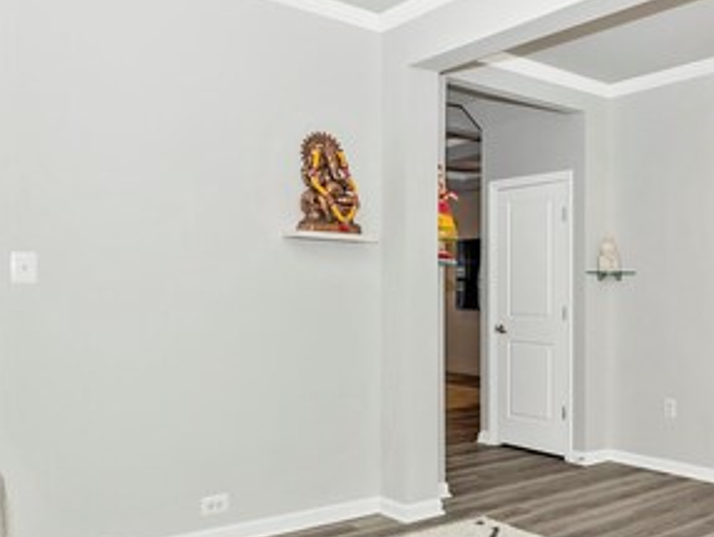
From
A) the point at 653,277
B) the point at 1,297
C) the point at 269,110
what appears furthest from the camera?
the point at 653,277

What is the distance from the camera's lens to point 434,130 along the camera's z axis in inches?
159

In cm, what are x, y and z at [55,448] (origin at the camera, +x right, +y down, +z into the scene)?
(-113, 71, 330)

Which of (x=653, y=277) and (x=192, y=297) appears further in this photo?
(x=653, y=277)

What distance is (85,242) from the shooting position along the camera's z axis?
339 cm

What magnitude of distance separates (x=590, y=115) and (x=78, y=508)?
12.4ft

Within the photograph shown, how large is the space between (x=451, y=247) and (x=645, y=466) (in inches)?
77.6

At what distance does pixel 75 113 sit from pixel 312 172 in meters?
1.00

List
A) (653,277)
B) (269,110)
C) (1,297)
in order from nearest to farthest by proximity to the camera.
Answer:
(1,297) < (269,110) < (653,277)

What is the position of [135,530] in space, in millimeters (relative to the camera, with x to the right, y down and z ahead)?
(-889, 1103, 3449)

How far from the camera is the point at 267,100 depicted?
150 inches

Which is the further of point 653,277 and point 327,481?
point 653,277

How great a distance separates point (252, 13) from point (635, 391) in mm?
3243

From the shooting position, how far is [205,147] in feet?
12.0

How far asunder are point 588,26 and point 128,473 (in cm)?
309

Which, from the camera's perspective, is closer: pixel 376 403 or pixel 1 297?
pixel 1 297

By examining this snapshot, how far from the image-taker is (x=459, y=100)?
6251 millimetres

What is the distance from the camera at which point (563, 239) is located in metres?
5.26

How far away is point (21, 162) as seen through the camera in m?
3.29

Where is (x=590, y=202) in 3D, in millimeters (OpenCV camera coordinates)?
(1598, -452, 5125)

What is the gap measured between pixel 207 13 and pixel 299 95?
519 millimetres

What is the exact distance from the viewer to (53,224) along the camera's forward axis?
3.34 metres

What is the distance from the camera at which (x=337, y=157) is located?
154 inches
